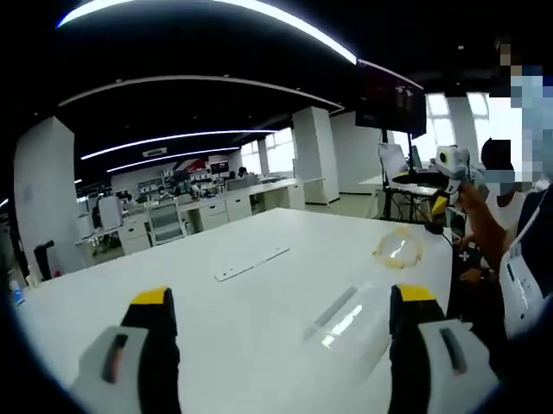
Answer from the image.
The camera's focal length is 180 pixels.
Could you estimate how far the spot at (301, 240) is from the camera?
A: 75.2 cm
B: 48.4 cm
A
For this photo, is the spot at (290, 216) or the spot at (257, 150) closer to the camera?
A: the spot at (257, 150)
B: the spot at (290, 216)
B
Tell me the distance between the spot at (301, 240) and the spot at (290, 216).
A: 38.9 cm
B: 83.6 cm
A
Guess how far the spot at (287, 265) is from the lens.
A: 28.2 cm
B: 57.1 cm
B
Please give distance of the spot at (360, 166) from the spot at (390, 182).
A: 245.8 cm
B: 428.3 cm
B
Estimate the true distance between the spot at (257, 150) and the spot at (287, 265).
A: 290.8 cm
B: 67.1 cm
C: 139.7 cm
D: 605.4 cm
D
